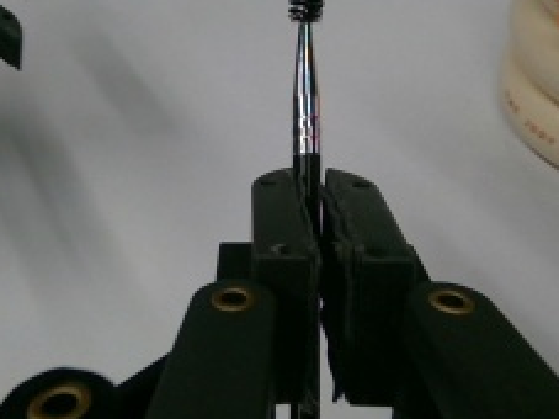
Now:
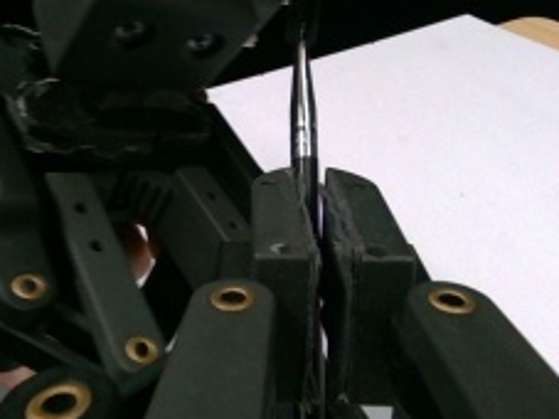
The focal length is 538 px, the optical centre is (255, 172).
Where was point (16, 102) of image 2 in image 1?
out of view
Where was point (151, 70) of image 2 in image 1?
out of view
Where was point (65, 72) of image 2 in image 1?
out of view
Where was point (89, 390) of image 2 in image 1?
on the gripper
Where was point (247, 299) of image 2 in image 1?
on the gripper
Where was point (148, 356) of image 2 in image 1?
on the gripper
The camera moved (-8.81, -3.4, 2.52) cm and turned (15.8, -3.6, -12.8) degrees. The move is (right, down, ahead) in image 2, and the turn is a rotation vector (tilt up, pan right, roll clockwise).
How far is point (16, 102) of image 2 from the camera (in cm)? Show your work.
Match in image 1: out of view, so can't triangulate
Depth ≈ 12.3 cm
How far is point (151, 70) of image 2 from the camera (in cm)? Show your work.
Match in image 1: out of view, so can't triangulate
Depth ≈ 12.8 cm
